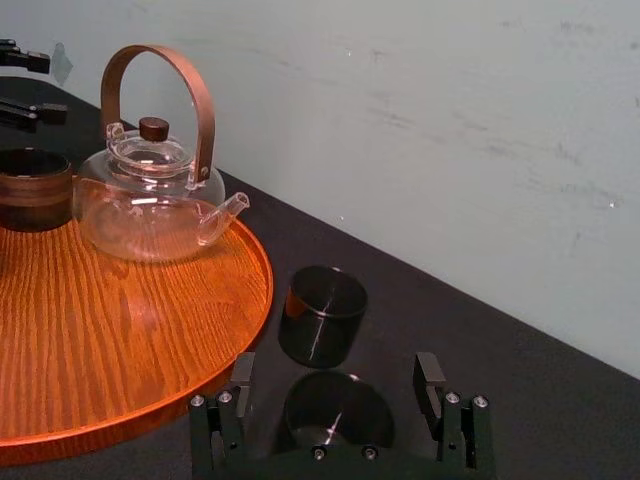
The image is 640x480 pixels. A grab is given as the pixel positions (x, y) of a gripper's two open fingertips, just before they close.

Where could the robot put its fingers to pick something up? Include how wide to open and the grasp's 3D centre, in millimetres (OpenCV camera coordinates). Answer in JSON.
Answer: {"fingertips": [[272, 301], [370, 333]], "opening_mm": 88, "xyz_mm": [-1, 60, 335]}

